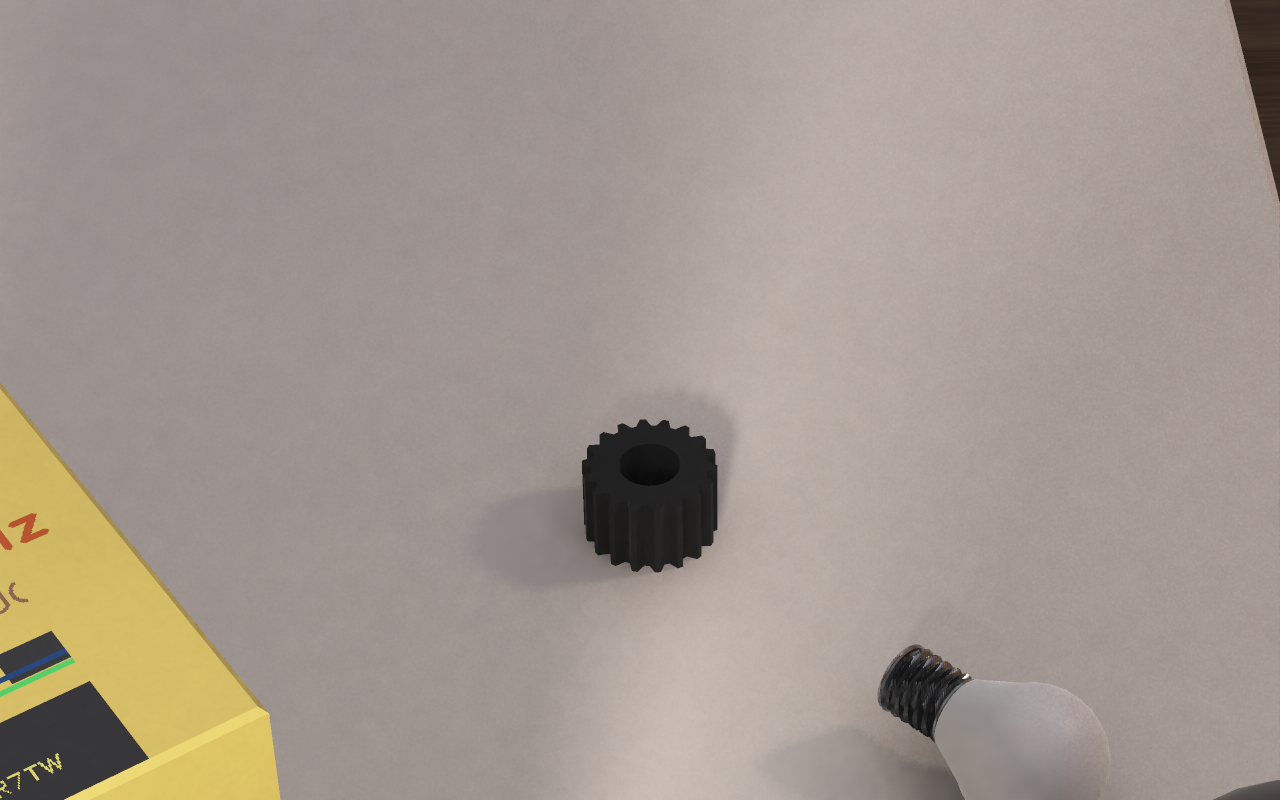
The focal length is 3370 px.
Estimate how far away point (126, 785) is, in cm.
34.1
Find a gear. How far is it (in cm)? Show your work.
Position in the image: (650, 495)
Opposite edges: (650, 425), (650, 566)
Size in pixels = 566 - 425 = 141 px
Physical size: about 2.8 cm
Distance from the camera = focal length * physical size / size in pixels = 3370 * 2.8 / 141 = 66.9 cm
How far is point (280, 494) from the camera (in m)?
0.676
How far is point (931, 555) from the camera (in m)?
0.660
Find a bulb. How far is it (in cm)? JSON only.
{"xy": [1000, 730], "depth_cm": 59.1}
